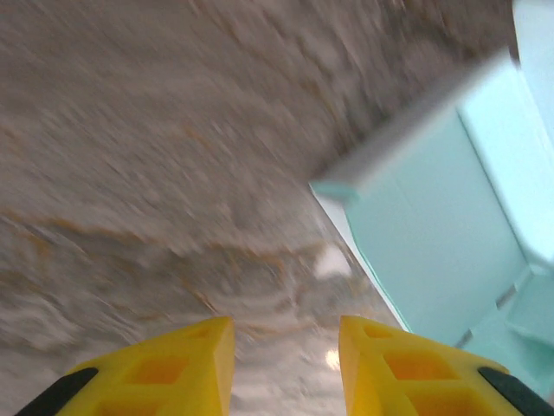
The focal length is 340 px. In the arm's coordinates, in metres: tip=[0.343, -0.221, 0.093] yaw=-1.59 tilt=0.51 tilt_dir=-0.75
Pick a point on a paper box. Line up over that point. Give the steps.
Paper box: pixel (441, 217)
Spot straight below the gripper: (231, 270)
Gap right in the picture ≈ 0.127 m
Gap up in the picture ≈ 0.020 m
Picture right, in the arm's axes = (cos(yaw), sin(yaw)) = (cos(-1.59), sin(-1.59)) = (-0.019, -1.000)
Picture up, in the arm's axes = (-sin(yaw), cos(yaw)) = (1.000, -0.019)
Move = gap right * picture right + gap up * picture up = 0.127 * (-0.019, -1.000) + 0.020 * (1.000, -0.019) = (0.018, -0.127) m
New position = tip + move = (0.343, -0.221) + (0.018, -0.127) = (0.361, -0.348) m
Length of the move = sqrt(0.018^2 + (-0.127)^2) = 0.128 m
Lined up already (within 0.02 m)? 0.128 >= 0.02, so no
